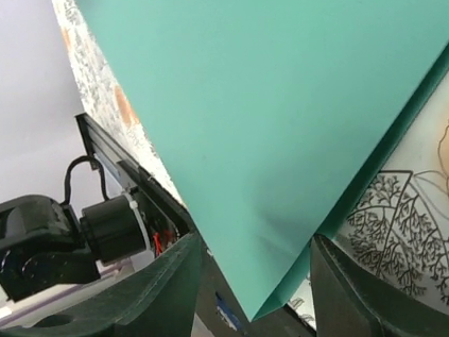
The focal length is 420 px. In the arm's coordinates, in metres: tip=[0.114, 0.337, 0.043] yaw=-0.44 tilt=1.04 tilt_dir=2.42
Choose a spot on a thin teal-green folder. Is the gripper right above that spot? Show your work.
Thin teal-green folder: pixel (275, 57)
Spot straight below the gripper: (298, 226)
Gap right in the picture ≈ -0.024 m
Gap up in the picture ≈ 0.056 m
Picture right, in the arm's axes = (cos(yaw), sin(yaw)) = (cos(-0.44), sin(-0.44)) = (0.905, -0.426)
Picture up, in the arm's axes = (-sin(yaw), cos(yaw)) = (0.426, 0.905)
Move = gap right × picture right + gap up × picture up = -0.024 × (0.905, -0.426) + 0.056 × (0.426, 0.905) = (0.002, 0.061) m
Target = tip + move = (0.114, 0.337) + (0.002, 0.061) = (0.116, 0.398) m
Distance to move = √(0.002² + 0.061²) = 0.061 m
Lined up (within 0.02 m)? 0.061 ≥ 0.02, so no
